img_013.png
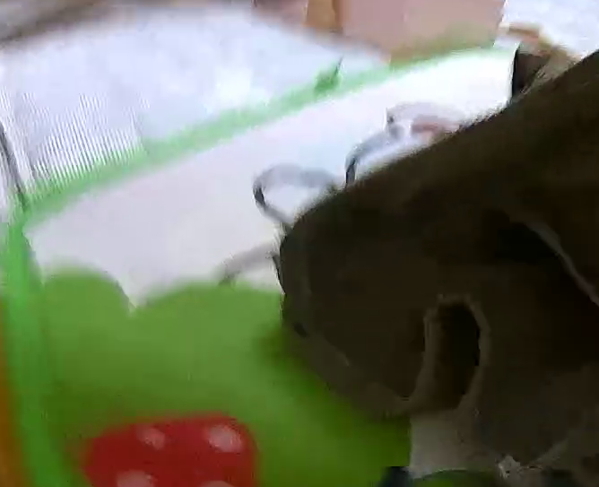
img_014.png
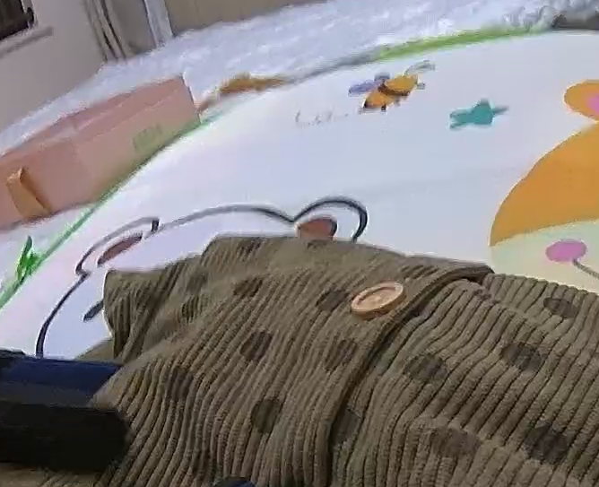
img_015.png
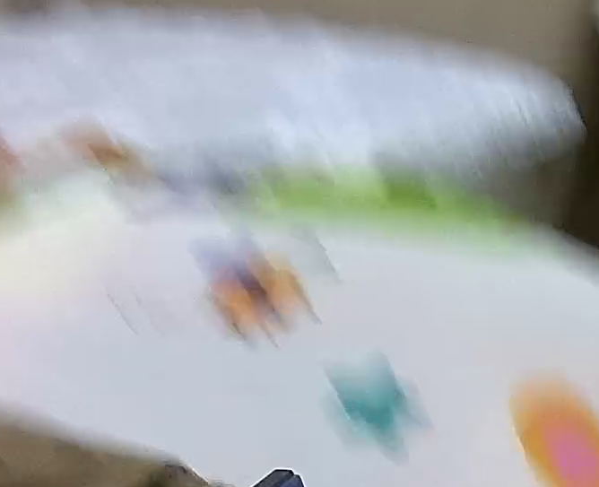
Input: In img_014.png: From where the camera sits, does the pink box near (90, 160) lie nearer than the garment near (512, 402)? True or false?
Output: False
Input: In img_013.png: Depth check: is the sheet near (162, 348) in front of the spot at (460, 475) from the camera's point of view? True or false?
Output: False
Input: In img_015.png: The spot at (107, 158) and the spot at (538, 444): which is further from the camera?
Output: The spot at (107, 158)
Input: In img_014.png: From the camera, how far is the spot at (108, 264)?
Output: 443 mm
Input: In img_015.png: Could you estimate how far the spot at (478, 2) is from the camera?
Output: 1198 mm
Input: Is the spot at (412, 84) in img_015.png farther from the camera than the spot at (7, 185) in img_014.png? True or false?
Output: True
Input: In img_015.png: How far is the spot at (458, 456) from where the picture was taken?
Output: 269 mm
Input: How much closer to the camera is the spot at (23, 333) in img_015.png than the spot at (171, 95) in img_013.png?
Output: 170 mm
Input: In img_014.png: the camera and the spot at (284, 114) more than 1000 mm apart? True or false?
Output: False
